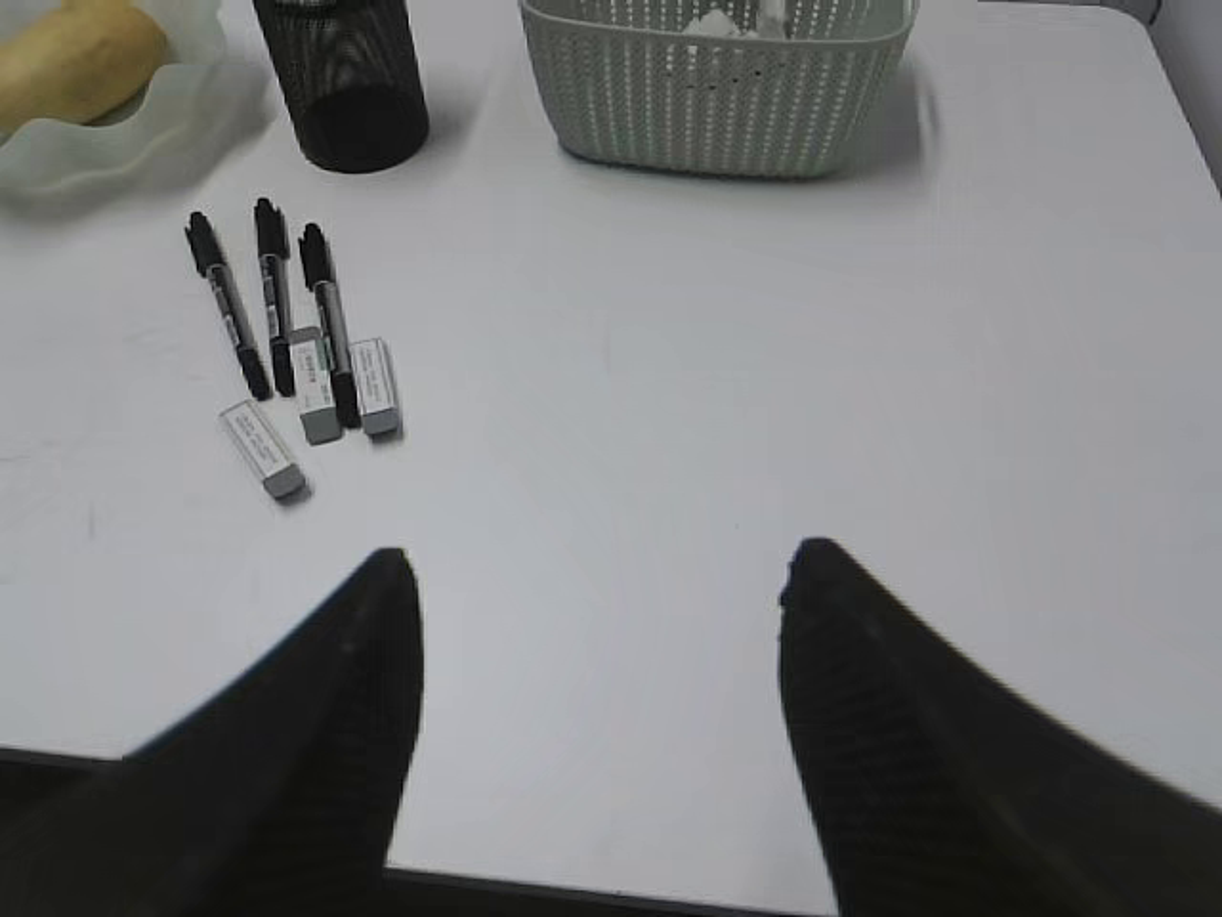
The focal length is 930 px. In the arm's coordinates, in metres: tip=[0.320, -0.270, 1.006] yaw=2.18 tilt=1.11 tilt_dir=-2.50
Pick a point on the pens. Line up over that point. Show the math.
Pens: pixel (273, 308)
Spot straight below the gripper: below the picture
Error right in the picture ≈ -0.167 m
Error up in the picture ≈ 0.276 m
Picture right, in the arm's axes = (cos(yaw), sin(yaw)) = (cos(2.18), sin(2.18)) = (-0.572, 0.820)
Picture up, in the arm's axes = (-sin(yaw), cos(yaw)) = (-0.820, -0.572)
Move = error right × picture right + error up × picture up = -0.167 × (-0.572, 0.820) + 0.276 × (-0.820, -0.572) = (-0.131, -0.295) m
Goal = tip + move = (0.320, -0.270) + (-0.131, -0.295) = (0.189, -0.565) m
Distance to move = √((-0.131)² + (-0.295)²) = 0.323 m
Lined up to begin with (within 0.02 m)? 0.323 ≥ 0.02, so no
